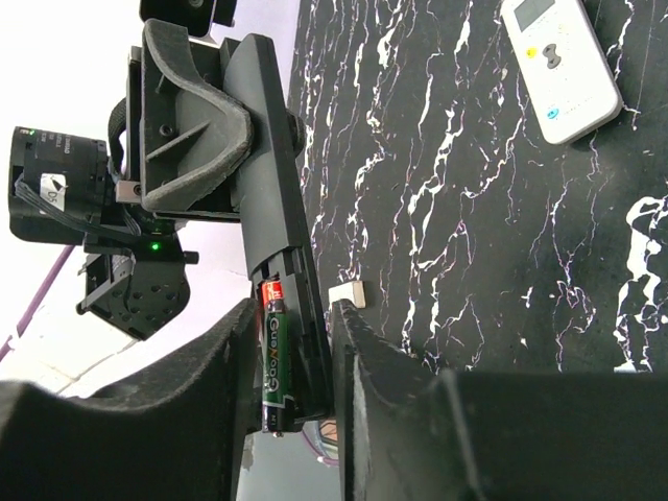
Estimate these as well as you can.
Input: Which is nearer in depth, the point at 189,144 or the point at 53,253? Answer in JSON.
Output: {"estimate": "point at 189,144"}
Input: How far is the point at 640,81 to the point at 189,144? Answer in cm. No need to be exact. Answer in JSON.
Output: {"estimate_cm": 28}
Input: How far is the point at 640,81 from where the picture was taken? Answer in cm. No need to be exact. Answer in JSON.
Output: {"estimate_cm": 29}
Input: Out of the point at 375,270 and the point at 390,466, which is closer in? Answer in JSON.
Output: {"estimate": "point at 390,466"}
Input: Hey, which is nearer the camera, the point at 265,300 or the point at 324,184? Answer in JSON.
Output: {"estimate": "point at 265,300"}
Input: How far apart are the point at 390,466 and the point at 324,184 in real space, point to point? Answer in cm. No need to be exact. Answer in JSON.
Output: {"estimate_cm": 58}
